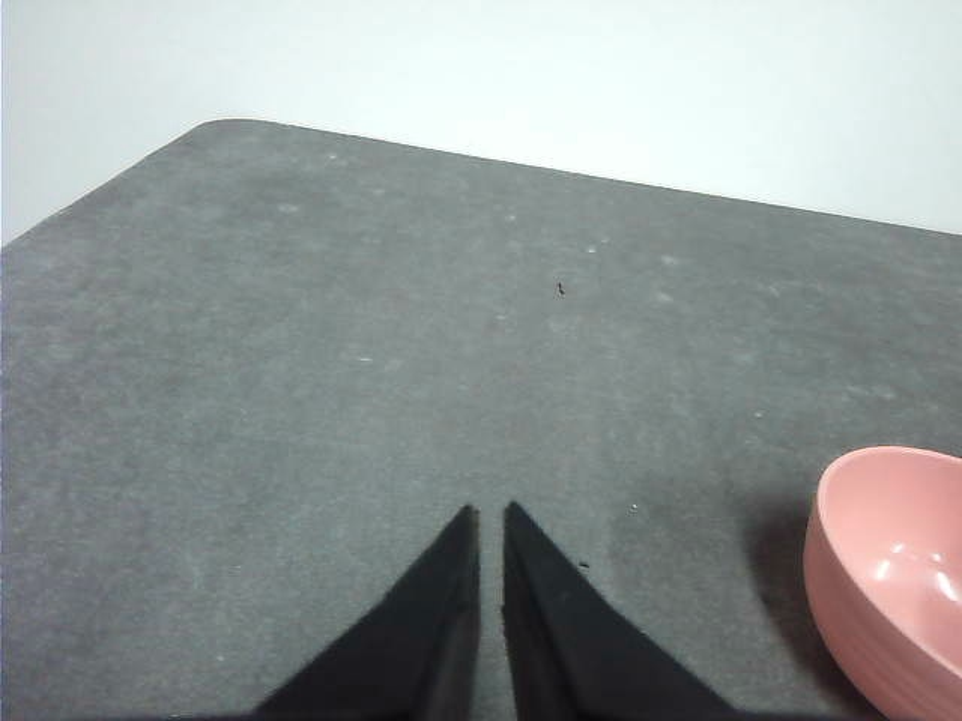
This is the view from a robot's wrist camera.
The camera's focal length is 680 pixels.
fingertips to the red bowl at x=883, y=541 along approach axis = 5 inches.
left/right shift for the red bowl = Right 6 inches.
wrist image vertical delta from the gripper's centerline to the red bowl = Down 4 inches.
